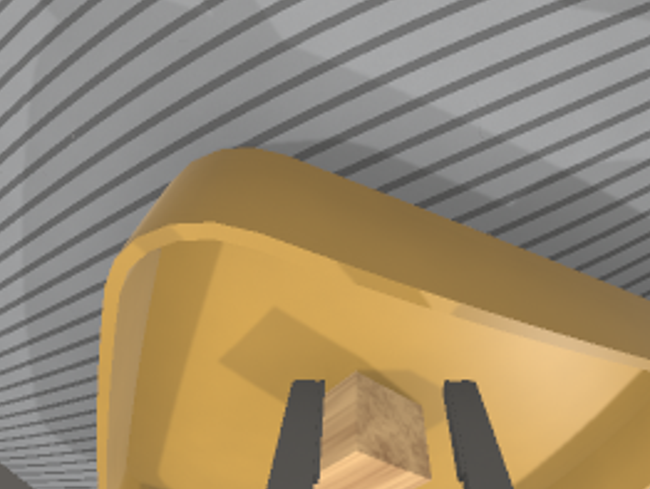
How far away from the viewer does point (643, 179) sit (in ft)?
0.43

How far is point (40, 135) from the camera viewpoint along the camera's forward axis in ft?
0.44

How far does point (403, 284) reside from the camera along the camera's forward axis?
0.10 meters

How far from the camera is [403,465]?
0.503 feet

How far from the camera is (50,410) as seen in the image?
222mm

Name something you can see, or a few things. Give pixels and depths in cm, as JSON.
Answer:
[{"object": "tray", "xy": [333, 331], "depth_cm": 16.5}, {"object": "cube", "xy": [370, 445], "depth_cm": 15.1}]

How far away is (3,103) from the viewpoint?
0.13 meters

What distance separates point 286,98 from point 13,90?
9.4 centimetres

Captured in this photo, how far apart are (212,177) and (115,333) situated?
0.166 feet

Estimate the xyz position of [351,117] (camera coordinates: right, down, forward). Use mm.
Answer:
(7, -35, 126)

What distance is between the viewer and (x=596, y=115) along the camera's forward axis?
120 mm

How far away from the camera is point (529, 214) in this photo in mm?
140

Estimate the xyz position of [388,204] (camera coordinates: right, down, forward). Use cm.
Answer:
(1.8, -1.1, 13.2)
